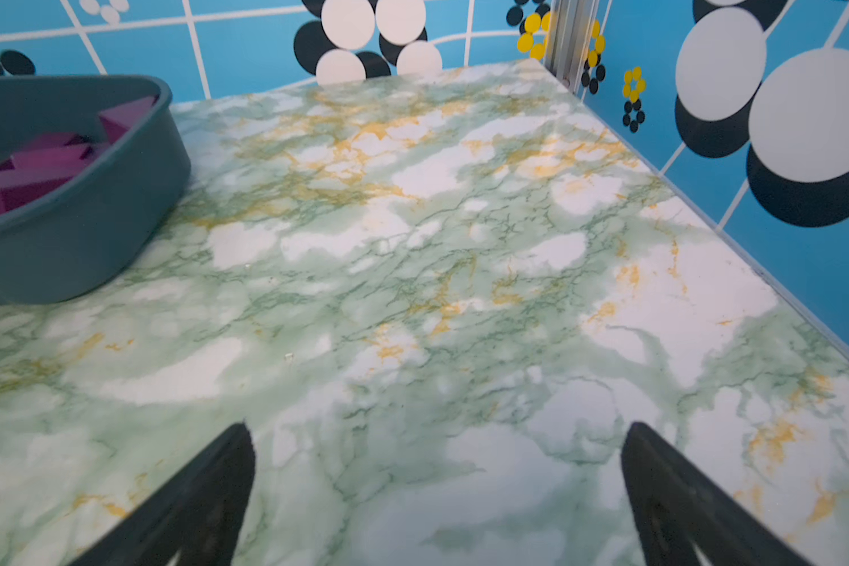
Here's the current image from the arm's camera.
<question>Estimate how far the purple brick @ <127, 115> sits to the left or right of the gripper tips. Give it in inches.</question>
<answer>left by 7.9 in</answer>
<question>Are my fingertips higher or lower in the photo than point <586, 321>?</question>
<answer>lower</answer>
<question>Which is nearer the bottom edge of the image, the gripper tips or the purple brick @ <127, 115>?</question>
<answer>the gripper tips</answer>
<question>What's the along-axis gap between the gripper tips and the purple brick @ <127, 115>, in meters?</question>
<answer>0.192 m</answer>
